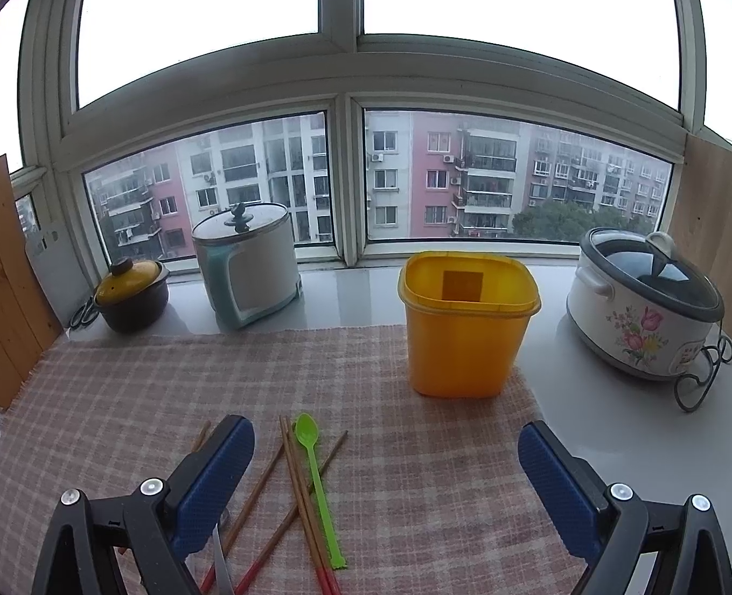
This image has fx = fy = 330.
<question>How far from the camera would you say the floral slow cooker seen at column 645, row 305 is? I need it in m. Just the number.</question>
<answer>0.306</answer>
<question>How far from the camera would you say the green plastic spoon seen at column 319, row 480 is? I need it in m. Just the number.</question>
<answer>0.284</answer>
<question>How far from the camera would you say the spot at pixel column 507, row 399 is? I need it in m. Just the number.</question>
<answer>0.363</answer>
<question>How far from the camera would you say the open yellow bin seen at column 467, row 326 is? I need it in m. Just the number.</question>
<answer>0.302</answer>
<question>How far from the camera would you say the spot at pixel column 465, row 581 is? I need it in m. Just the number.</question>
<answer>0.191</answer>
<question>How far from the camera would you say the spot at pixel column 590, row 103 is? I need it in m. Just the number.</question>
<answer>0.467</answer>
